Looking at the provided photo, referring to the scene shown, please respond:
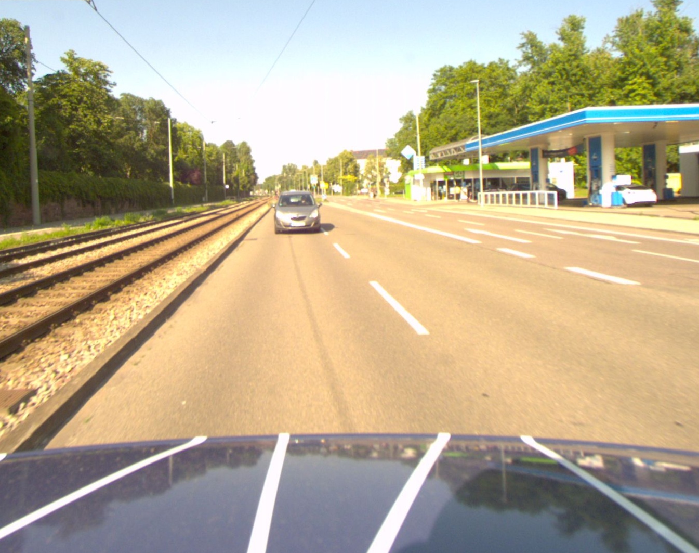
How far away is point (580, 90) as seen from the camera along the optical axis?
5609 cm

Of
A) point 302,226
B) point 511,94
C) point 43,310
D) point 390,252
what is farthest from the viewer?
point 511,94

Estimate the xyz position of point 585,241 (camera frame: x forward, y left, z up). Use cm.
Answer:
(1560, -702, 123)

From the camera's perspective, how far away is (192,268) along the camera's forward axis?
10.5 meters

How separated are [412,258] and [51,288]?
782 cm

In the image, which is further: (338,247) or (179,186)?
(179,186)

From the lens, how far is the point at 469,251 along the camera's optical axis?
12712mm

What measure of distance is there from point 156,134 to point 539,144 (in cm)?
5208

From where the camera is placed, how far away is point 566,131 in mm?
29211

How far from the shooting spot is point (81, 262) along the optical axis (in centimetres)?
1188

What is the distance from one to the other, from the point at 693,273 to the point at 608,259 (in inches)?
65.3

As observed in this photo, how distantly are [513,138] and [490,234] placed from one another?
1970 centimetres

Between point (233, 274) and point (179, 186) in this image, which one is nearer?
point (233, 274)

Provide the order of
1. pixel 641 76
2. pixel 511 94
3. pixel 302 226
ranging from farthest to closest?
pixel 511 94 > pixel 641 76 > pixel 302 226

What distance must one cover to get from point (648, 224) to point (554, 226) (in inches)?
128

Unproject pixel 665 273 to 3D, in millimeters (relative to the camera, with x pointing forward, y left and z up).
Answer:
(9847, -5751, 176)

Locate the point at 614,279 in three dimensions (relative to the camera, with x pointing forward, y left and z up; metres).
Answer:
(9.16, -4.53, 0.05)

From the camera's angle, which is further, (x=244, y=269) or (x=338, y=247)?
(x=338, y=247)

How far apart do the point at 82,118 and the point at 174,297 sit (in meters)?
38.0

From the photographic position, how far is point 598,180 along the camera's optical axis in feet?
104

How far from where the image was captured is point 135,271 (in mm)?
10579

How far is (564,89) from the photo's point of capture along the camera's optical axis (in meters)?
56.7

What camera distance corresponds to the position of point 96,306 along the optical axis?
7.10m
